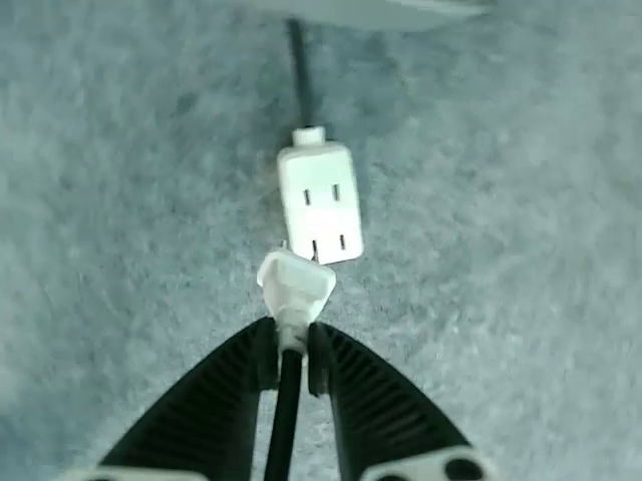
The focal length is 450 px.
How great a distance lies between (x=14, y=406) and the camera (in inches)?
8.28

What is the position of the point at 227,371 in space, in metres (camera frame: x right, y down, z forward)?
(-0.024, 0.029, 0.102)

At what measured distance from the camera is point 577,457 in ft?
0.927

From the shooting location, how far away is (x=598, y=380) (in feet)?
0.870

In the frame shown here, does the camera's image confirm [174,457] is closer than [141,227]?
Yes

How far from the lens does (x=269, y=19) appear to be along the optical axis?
177 millimetres

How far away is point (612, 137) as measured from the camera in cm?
21.7

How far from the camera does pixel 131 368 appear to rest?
0.701ft

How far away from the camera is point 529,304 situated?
0.238 m

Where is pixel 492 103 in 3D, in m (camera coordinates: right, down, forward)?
(0.070, -0.061, 0.201)

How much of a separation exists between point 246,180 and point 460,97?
0.329 feet

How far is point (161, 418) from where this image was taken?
0.086 metres

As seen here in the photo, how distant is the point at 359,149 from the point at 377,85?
0.090 ft

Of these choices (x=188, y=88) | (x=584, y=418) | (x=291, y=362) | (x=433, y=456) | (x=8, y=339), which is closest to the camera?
(x=433, y=456)

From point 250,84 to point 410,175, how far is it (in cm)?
8.0

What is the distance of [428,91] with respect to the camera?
195 millimetres

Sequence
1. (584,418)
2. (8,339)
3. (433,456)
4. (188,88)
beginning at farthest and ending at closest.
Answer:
(584,418) > (8,339) > (188,88) > (433,456)

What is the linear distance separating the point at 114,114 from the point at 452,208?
0.493 ft

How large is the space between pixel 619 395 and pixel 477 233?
0.150 m

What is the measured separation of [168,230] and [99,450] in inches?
4.77

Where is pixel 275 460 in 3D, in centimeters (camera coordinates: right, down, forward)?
(-1.3, 4.7, 9.8)

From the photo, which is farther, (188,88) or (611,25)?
(611,25)

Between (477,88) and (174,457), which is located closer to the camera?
(174,457)
